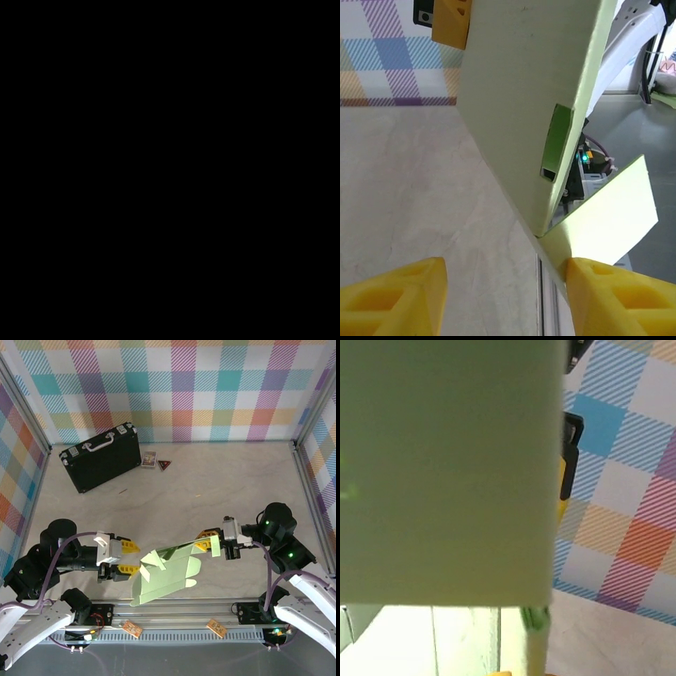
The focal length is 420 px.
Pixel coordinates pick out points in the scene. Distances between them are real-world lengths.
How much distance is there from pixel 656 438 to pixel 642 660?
37.0 centimetres

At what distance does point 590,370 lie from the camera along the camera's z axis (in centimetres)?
68.9

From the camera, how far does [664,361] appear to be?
67.2 cm

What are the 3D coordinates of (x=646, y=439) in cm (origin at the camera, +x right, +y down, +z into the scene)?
(23.6, -11.5, 71.5)

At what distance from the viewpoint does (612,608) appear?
0.769 meters

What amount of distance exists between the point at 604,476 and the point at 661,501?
0.374 ft

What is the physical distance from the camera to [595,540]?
794 mm

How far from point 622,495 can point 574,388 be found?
8.07 inches

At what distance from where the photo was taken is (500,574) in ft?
0.209

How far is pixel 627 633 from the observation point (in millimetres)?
708

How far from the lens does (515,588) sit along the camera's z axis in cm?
6.5

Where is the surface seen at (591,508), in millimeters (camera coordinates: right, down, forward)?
(154, 1, 770)

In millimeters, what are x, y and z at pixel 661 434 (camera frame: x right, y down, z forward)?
(260, -124, 710)

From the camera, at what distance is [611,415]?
0.709 meters

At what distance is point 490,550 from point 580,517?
731mm

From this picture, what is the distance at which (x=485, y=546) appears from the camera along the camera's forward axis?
0.204ft

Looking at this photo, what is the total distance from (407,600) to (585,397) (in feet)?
2.244
